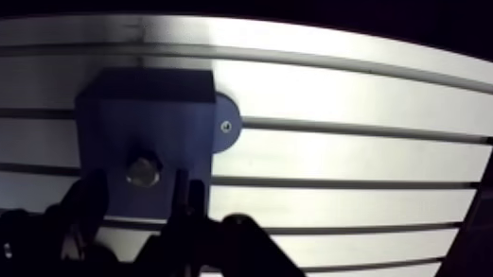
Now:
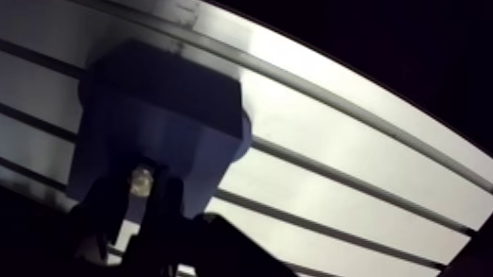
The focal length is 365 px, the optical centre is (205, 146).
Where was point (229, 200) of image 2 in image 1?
[239, 185]
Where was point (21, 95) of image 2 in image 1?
[25, 151]
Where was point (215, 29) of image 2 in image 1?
[166, 35]
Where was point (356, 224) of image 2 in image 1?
[370, 169]
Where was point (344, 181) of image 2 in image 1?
[342, 131]
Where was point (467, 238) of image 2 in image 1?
[490, 148]
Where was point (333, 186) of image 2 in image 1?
[332, 139]
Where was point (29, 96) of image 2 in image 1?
[32, 149]
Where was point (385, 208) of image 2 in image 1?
[392, 144]
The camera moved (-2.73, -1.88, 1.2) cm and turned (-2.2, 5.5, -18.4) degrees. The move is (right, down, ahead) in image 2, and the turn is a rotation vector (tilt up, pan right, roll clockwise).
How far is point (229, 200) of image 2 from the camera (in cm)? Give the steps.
Same point in image 1: (239, 185)
Lens distortion: small
Without the rotation = (239, 185) rotated by (2.2, -5.5, 18.4) degrees = (193, 174)
Shift in x = 193 − 229 = -36 px
Pixels from centre = 193 − 205 = -12 px
Depth = (focal length × move right − pixels from centre × move ahead) ÷ shift = (365 × (-2.73) − (-12) × 1.2) ÷ (-36) = (-996.45 − (-14.4)) ÷ (-36) = -982.05 ÷ (-36) = 27.3 cm
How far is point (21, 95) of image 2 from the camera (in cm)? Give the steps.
Same point in image 1: (25, 151)
Lens distortion: too large to triangulate
Depth by eye ≈ 23.9 cm
